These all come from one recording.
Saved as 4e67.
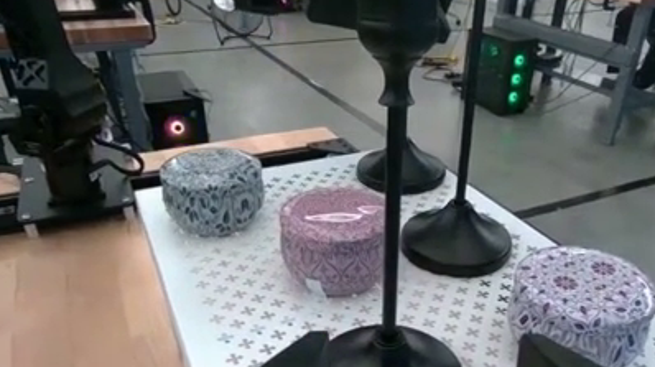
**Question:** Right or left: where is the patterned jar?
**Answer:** right

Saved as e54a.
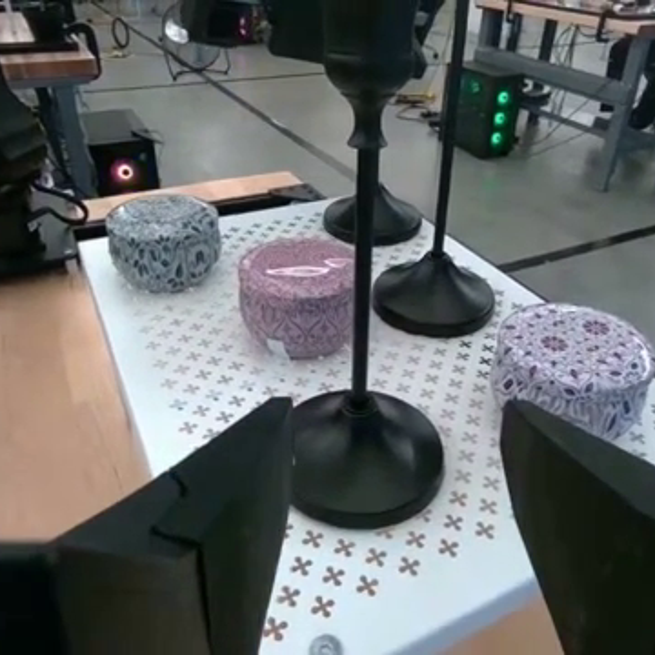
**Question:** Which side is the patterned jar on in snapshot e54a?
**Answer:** right

